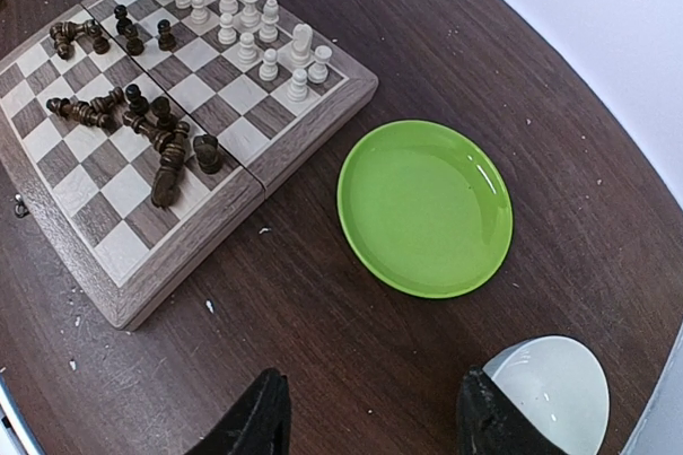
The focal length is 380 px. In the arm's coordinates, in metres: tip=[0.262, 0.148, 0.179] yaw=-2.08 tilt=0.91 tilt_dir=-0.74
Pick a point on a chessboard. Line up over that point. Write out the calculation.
Chessboard: at (81, 177)
Spot straight below the gripper: (305, 370)
Offset right in the image: about -0.175 m
Offset up in the image: about 0.115 m
Image right, in the arm's axes = (cos(yaw), sin(yaw)) = (cos(-2.08), sin(-2.08)) = (-0.487, -0.873)
Image up, in the arm's axes = (-sin(yaw), cos(yaw)) = (0.873, -0.487)
Move = offset right * image right + offset up * image up = -0.175 * (-0.487, -0.873) + 0.115 * (0.873, -0.487) = (0.186, 0.097) m
New position = tip + move = (0.262, 0.148) + (0.186, 0.097) = (0.448, 0.245) m
Length of the move = sqrt(0.186^2 + 0.097^2) = 0.210 m
Lined up before the move (within 0.02 m)? 0.210 >= 0.02, so no
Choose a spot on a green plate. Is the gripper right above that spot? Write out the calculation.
Green plate: at (425, 206)
Spot straight below the gripper: (305, 370)
Offset right in the image: about 0.092 m
Offset up in the image: about 0.128 m
Image right, in the arm's axes = (cos(yaw), sin(yaw)) = (cos(-2.08), sin(-2.08)) = (-0.487, -0.873)
Image up, in the arm's axes = (-sin(yaw), cos(yaw)) = (0.873, -0.487)
Move = offset right * image right + offset up * image up = 0.092 * (-0.487, -0.873) + 0.128 * (0.873, -0.487) = (0.067, -0.143) m
New position = tip + move = (0.262, 0.148) + (0.067, -0.143) = (0.329, 0.005) m
Length of the move = sqrt(0.067^2 + (-0.143)^2) = 0.158 m
Lined up (within 0.02 m)? 0.158 >= 0.02, so no
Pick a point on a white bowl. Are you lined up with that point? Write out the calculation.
White bowl: at (550, 376)
Spot straight below the gripper: (305, 370)
Offset right in the image: about 0.171 m
Offset up in the image: about -0.017 m
Image right, in the arm's axes = (cos(yaw), sin(yaw)) = (cos(-2.08), sin(-2.08)) = (-0.487, -0.873)
Image up, in the arm's axes = (-sin(yaw), cos(yaw)) = (0.873, -0.487)
Move = offset right * image right + offset up * image up = 0.171 * (-0.487, -0.873) + (-0.017) * (0.873, -0.487) = (-0.098, -0.141) m
New position = tip + move = (0.262, 0.148) + (-0.098, -0.141) = (0.164, 0.007) m
Length of the move = sqrt((-0.098)^2 + (-0.141)^2) = 0.172 m
Lined up (within 0.02 m)? 0.172 >= 0.02, so no
